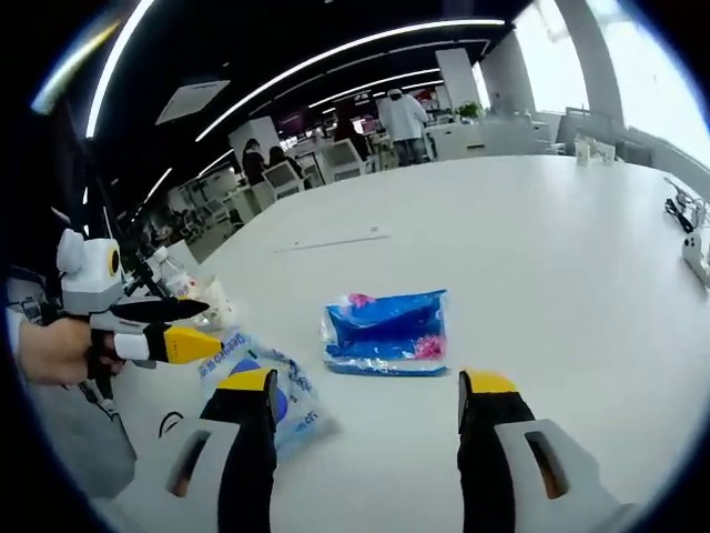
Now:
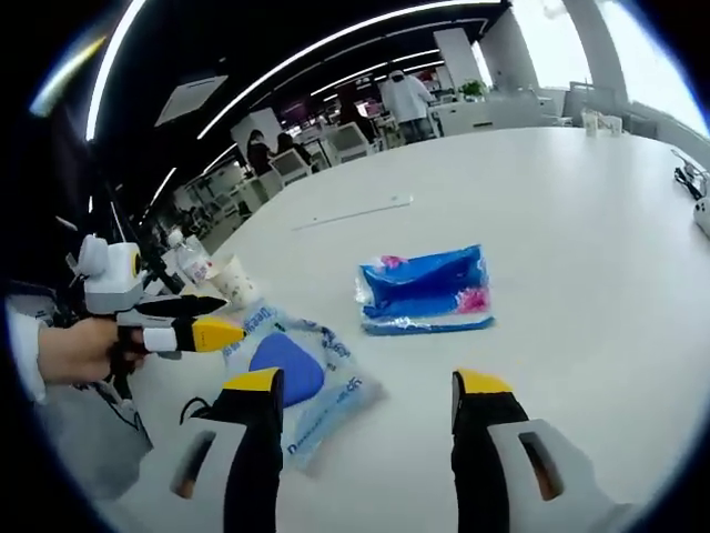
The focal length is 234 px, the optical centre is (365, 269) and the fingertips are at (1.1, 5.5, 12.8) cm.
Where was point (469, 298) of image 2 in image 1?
[427, 345]
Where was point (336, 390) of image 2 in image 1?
[296, 421]
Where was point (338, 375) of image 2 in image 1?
[299, 407]
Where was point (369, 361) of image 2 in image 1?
[329, 397]
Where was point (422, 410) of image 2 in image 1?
[374, 444]
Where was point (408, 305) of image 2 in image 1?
[369, 348]
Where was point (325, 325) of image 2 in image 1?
[292, 358]
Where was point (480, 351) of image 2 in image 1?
[431, 396]
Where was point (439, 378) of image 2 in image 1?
[391, 417]
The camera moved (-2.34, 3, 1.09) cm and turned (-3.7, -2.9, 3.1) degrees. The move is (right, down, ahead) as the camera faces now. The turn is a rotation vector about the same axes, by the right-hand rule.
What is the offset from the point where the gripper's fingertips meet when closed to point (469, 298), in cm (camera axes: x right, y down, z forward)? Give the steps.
Match in image 1: (427, 345)
Lens distortion: too large to triangulate
Estimated depth ≈ 20.8 cm
Right of the camera ≈ 10.0 cm
Down from the camera ≈ 2.8 cm
From the fingertips = (right, down, depth) − fingertips = (10.0, 2.8, 20.8) − (1.1, 5.5, 12.8) = (8.9, -2.7, 8.0) cm
Between the fingers? no
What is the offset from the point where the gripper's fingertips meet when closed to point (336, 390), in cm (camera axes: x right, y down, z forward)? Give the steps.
Match in image 1: (296, 421)
Lens distortion: too large to triangulate
Estimated depth ≈ 18.2 cm
Right of the camera ≈ -2.5 cm
Down from the camera ≈ 10.4 cm
From the fingertips = (right, down, depth) − fingertips = (-2.5, 10.4, 18.2) − (1.1, 5.5, 12.8) = (-3.6, 4.9, 5.4) cm
Between the fingers? no
